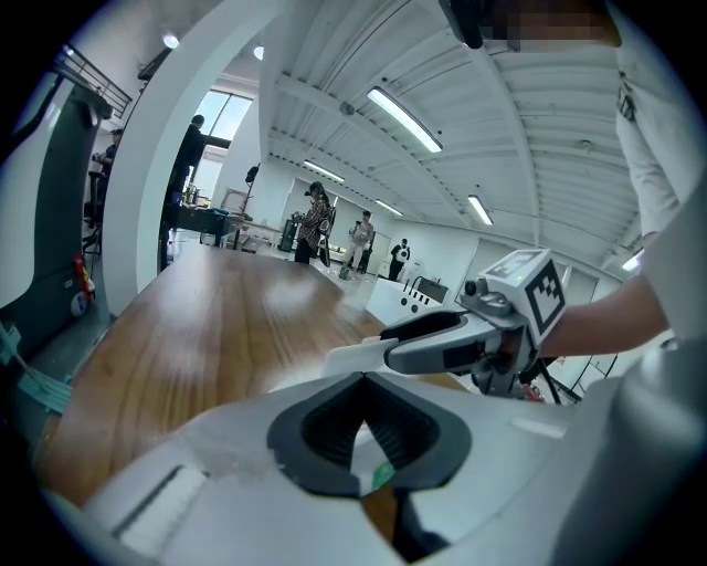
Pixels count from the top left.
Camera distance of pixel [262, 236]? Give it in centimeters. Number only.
497.7
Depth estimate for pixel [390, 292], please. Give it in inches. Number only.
97.7
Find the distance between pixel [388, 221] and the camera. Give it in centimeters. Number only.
486.5
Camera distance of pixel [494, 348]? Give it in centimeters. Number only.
12.9
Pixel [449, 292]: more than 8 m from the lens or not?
Nope
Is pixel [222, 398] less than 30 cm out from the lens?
Yep
